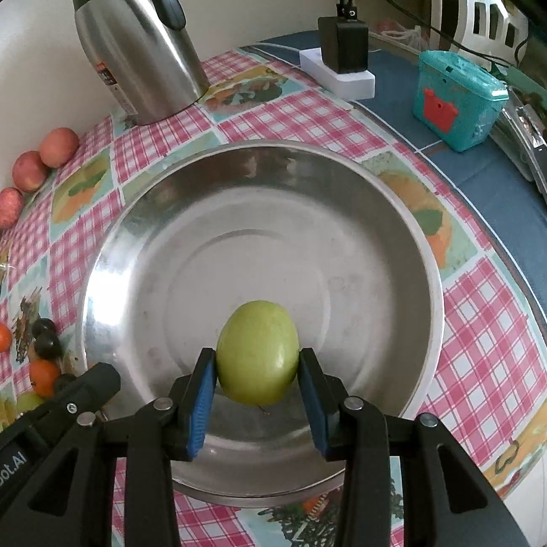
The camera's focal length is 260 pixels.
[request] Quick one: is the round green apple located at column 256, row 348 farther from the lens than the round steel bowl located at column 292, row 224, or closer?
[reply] Closer
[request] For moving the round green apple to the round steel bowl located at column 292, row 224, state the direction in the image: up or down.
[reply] Up
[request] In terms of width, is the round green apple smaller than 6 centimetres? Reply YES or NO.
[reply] YES
